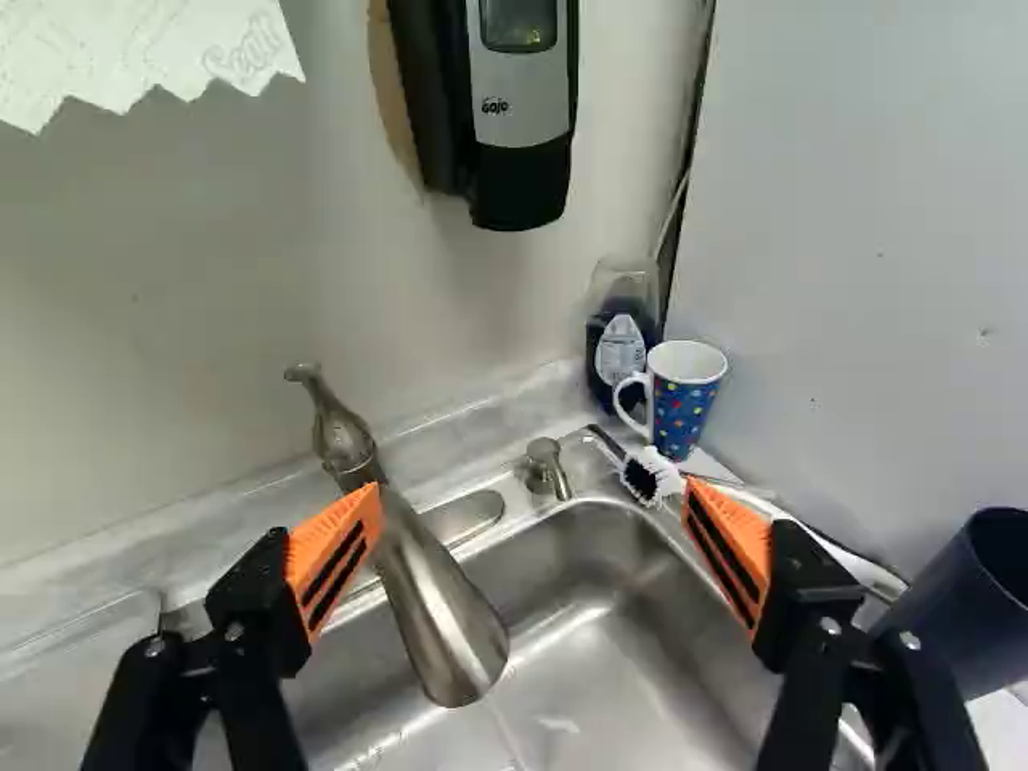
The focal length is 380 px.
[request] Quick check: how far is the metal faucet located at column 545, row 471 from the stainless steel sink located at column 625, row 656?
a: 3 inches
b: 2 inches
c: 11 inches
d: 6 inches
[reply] c
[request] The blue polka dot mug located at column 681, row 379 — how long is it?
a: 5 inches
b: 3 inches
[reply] a
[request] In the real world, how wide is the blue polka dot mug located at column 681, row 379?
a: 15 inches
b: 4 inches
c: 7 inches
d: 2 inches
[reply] b
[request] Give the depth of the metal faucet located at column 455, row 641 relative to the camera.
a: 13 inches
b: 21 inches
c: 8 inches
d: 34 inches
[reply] c
